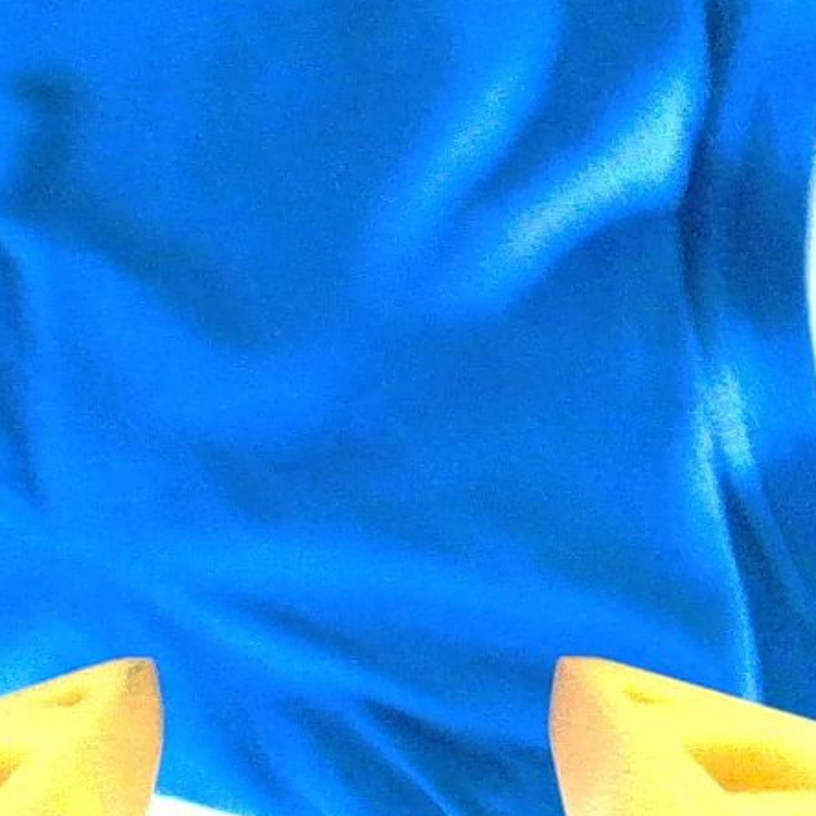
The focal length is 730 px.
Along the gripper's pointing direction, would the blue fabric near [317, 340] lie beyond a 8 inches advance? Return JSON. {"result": false}
